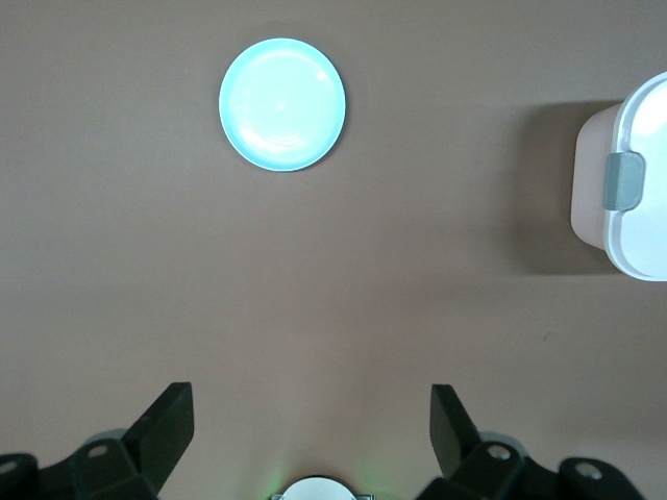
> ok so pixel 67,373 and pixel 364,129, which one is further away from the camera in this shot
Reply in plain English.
The more distant is pixel 67,373.
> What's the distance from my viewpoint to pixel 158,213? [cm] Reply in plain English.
Maybe 64.1 centimeters.
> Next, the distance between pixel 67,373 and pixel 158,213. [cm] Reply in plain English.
That's roughly 33.9 centimeters.
